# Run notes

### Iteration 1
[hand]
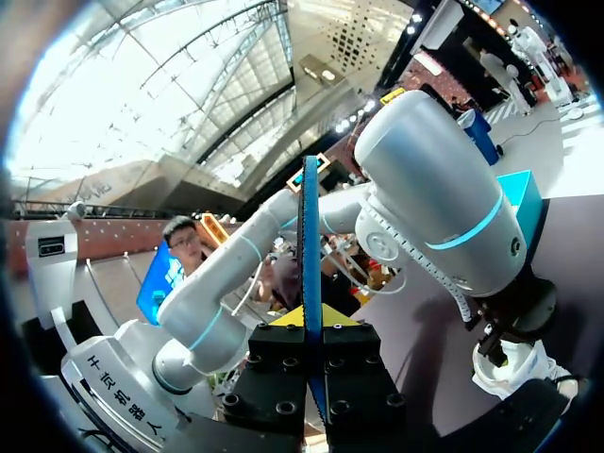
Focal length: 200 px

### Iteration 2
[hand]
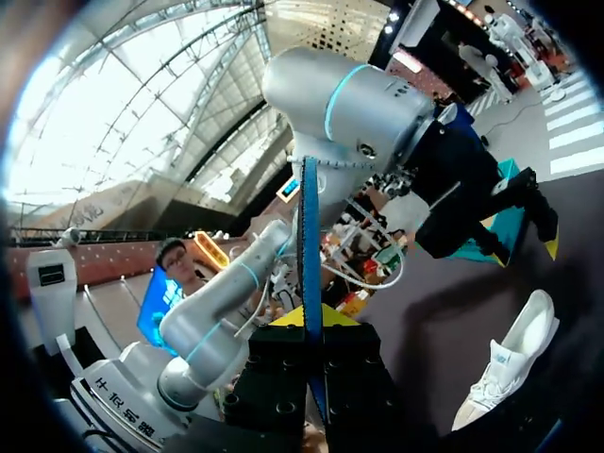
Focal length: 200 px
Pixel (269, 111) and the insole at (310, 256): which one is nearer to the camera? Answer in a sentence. Of pixel (269, 111) and the insole at (310, 256), the lower depth value goes to the insole at (310, 256).
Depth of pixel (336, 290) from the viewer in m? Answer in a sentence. In this image, the depth of pixel (336, 290) is roughly 2.51 meters.
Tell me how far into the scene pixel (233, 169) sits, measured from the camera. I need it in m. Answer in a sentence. Pixel (233, 169) appears at a camera distance of 6.01 meters.
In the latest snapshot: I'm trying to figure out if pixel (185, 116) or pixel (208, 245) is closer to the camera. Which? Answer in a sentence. For pixel (185, 116) versus pixel (208, 245), closer to the camera is pixel (185, 116).
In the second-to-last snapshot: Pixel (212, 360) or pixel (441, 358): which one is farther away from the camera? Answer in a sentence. From the camera's viewpoint, the farther of pixel (212, 360) and pixel (441, 358) is pixel (441, 358).
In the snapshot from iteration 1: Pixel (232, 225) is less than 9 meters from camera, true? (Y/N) Y.
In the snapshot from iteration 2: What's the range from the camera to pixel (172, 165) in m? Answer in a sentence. Pixel (172, 165) is at a depth of 4.03 meters.
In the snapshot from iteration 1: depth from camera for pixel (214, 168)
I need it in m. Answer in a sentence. From where the picture was taken, pixel (214, 168) is about 5.40 meters away.
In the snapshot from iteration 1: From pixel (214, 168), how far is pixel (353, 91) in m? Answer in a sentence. A string stretched from pixel (214, 168) to pixel (353, 91) would measure 5.23 meters.
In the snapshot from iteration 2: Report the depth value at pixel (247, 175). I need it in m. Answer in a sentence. Seen from the camera, pixel (247, 175) lies at a depth of 6.57 meters.
